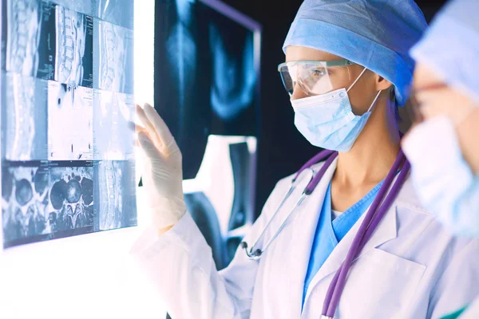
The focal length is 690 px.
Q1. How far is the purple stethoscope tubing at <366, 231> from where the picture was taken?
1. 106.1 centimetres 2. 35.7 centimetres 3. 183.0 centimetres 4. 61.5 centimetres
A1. 1

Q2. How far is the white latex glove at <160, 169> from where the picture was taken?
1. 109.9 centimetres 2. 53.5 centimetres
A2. 1

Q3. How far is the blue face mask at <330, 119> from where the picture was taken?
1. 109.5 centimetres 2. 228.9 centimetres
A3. 1

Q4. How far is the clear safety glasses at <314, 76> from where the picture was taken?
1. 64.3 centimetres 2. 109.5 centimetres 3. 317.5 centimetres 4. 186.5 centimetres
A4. 2

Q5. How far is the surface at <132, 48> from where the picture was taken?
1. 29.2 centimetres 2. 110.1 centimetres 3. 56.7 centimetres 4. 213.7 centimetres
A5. 2

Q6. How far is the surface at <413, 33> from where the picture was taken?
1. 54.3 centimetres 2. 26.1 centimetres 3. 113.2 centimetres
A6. 3

